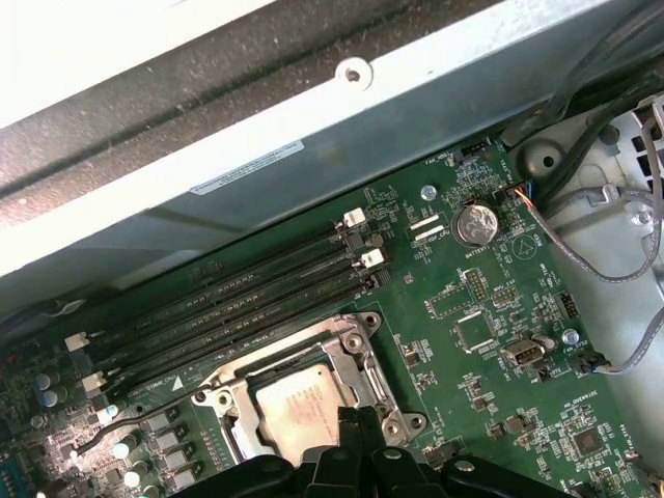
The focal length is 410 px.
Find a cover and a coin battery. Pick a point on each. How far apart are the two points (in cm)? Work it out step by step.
Cover: pixel (359, 374), depth ≈ 19.8 cm
Coin battery: pixel (480, 220), depth ≈ 19.8 cm
Offset in the image plane ≈ 9.4 cm
Depth offset = 19.8 - 19.8 = 0.0 cm
Distance = √(offset in the image plane² + depth offset²) = √(9.4² + 0.0²) = 9.4 cm
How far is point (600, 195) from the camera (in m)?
0.215
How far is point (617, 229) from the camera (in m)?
0.218
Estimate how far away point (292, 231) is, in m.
0.204
